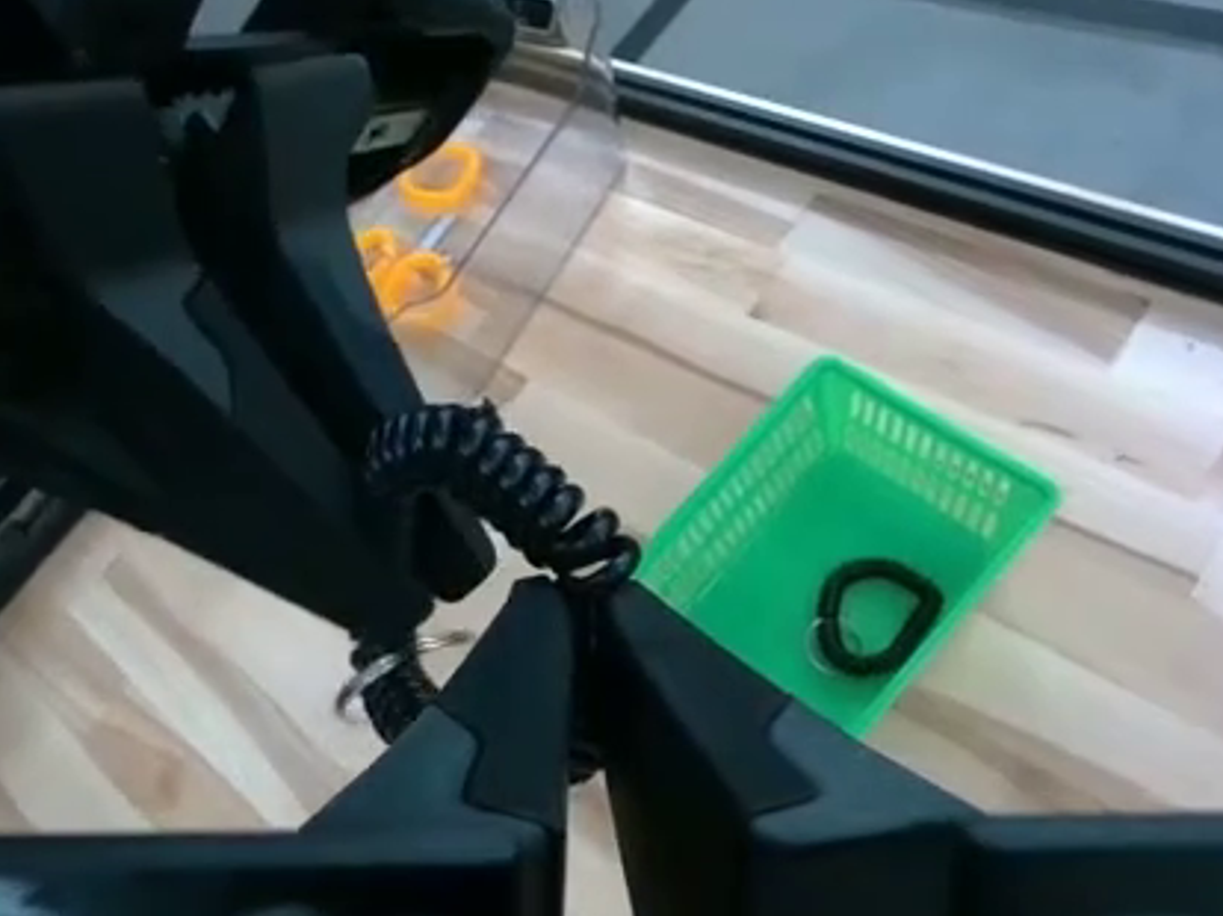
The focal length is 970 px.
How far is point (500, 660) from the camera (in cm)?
8.3
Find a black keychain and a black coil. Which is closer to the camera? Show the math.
Black keychain: pixel (861, 571), depth ≈ 42.4 cm
Black coil: pixel (441, 447), depth ≈ 11.2 cm
Compare the depths: 11.2 < 42.4
Closer to the camera: black coil
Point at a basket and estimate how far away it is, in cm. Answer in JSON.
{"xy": [855, 477], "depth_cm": 44.7}
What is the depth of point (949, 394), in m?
0.456
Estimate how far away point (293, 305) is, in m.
0.136
